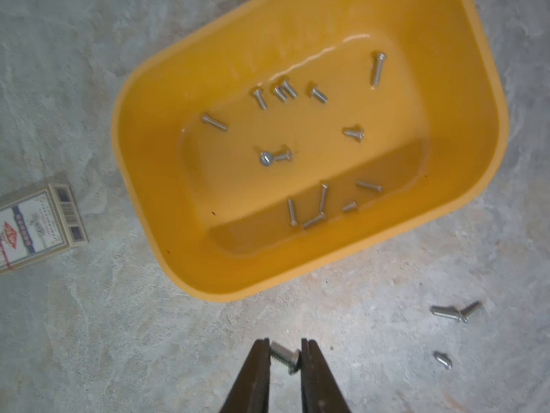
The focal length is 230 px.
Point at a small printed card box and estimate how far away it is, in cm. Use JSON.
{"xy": [31, 229], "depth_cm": 21.8}
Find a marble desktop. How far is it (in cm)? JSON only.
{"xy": [359, 322], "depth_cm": 21.7}
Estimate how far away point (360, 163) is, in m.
0.203
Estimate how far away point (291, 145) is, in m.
0.207
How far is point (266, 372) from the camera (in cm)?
7.7
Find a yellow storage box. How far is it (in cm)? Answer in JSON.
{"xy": [138, 200], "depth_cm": 15.8}
